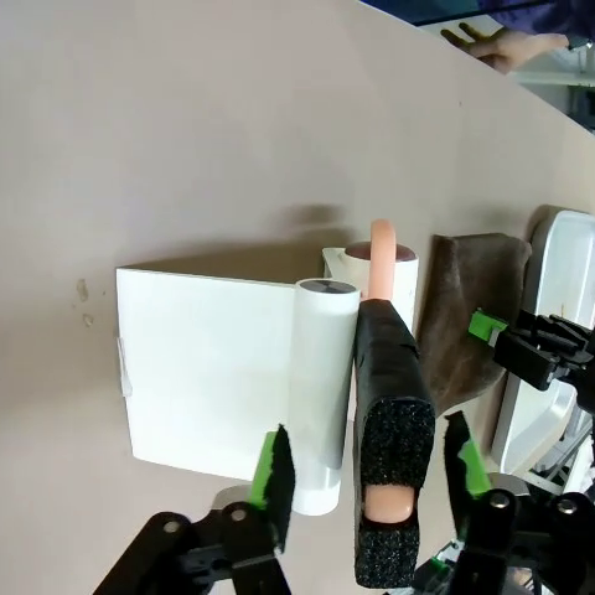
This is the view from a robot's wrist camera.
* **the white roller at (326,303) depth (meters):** 0.168
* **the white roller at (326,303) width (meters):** 0.024
